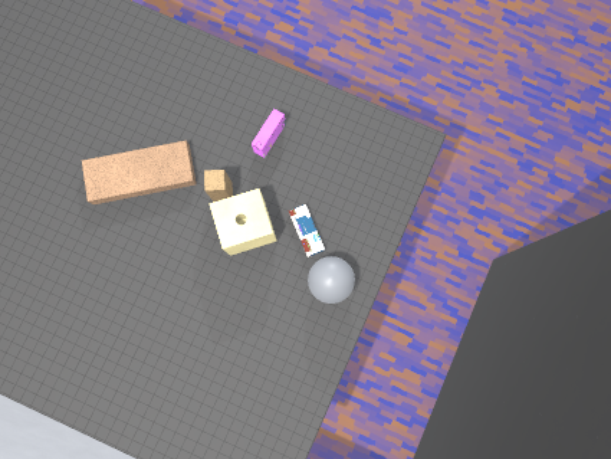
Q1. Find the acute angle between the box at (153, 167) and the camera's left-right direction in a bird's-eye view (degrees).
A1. 11°

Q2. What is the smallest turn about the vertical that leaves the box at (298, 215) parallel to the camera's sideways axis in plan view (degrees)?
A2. 68°

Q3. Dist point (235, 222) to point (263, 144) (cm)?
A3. 12.9 centimetres

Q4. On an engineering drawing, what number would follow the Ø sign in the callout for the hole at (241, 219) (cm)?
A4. 1.6 centimetres

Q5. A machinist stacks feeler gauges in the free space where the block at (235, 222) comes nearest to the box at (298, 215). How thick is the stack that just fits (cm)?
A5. 3.0 centimetres

